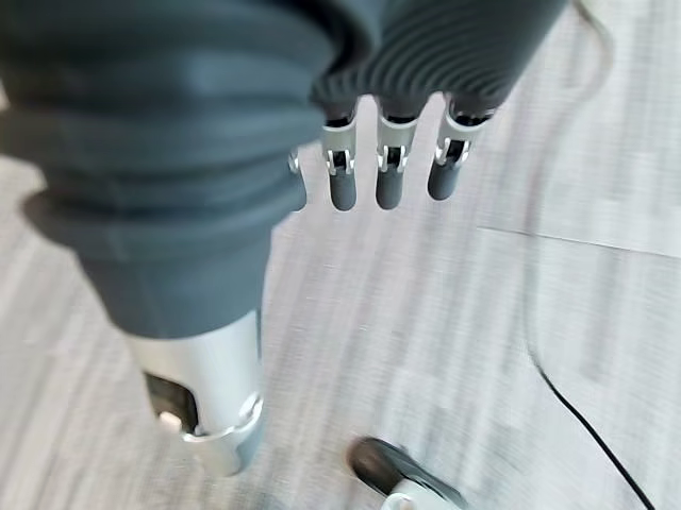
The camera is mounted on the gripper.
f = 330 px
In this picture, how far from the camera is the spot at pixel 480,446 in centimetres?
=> It's about 51.7 cm away.
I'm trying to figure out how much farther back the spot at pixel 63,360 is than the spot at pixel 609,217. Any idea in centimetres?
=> The spot at pixel 63,360 sits 16.1 cm further back.
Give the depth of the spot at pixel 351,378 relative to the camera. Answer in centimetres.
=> It's roughly 58.0 cm from the lens.
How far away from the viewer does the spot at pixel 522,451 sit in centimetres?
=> Roughly 50.4 cm.
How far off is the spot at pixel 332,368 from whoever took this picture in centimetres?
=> Maybe 59.1 cm.
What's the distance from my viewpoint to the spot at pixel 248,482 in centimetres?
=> Estimated at 57.1 cm.
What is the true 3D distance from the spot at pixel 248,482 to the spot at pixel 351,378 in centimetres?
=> Looks like 24.8 cm.
